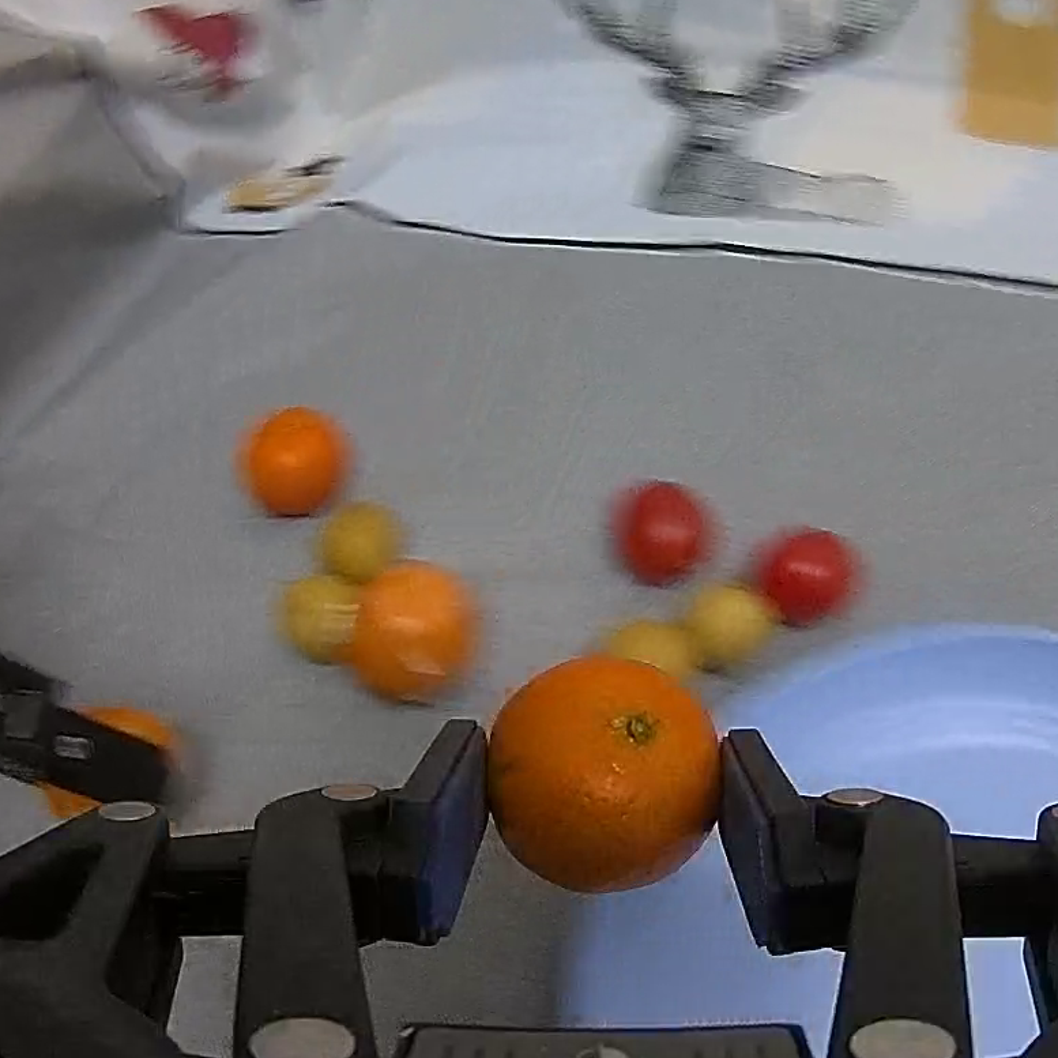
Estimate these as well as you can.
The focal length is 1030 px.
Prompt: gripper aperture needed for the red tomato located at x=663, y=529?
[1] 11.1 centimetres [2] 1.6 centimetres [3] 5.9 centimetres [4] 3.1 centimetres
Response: 4

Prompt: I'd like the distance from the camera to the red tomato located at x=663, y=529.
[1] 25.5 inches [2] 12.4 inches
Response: 2

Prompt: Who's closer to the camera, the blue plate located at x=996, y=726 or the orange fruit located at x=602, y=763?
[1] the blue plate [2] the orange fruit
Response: 2

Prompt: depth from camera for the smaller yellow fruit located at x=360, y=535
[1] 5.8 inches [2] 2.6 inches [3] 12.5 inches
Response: 3

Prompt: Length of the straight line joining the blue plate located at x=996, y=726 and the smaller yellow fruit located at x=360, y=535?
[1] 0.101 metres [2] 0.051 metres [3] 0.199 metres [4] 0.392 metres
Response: 3

